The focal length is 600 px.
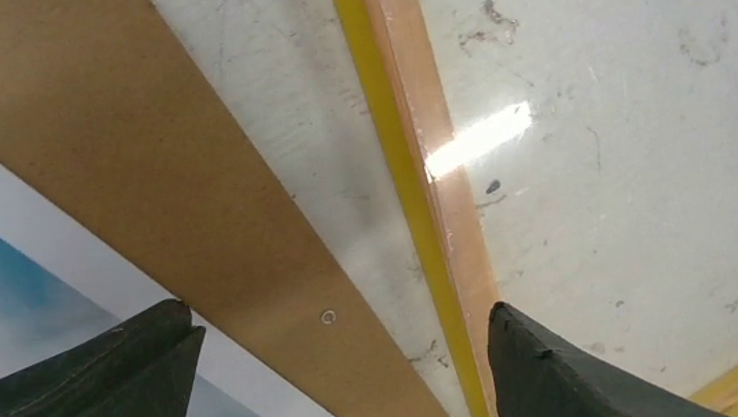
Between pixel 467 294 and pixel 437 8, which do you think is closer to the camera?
pixel 437 8

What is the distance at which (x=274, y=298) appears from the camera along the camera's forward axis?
181 mm

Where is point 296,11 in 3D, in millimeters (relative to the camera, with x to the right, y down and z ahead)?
(-20, -53, 164)

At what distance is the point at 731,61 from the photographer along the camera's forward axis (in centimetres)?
23.2

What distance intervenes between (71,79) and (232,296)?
7.2 cm

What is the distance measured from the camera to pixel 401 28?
0.176 metres

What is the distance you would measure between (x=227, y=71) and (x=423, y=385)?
12.8 centimetres

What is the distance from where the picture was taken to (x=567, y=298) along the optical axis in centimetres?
23.2

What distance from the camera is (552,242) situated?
221 millimetres

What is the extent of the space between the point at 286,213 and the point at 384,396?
0.256 ft

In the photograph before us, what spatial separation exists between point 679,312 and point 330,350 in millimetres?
162

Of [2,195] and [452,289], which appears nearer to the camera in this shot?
[2,195]

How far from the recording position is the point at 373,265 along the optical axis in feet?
0.637

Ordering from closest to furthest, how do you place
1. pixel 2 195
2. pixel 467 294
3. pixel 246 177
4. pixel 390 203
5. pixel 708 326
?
1. pixel 2 195
2. pixel 246 177
3. pixel 390 203
4. pixel 467 294
5. pixel 708 326

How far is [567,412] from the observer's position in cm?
8.9

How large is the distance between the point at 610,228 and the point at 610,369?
0.147m

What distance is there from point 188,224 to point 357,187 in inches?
2.03

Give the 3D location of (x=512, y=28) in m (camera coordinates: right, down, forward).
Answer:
(0.045, -0.056, 0.191)

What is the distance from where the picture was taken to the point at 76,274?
0.510 feet

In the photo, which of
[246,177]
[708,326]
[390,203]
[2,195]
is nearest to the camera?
[2,195]

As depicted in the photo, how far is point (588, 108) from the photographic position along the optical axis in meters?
0.211

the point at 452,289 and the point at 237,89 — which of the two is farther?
the point at 452,289

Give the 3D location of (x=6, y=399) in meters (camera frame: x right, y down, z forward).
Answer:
(-0.051, 0.027, 0.081)
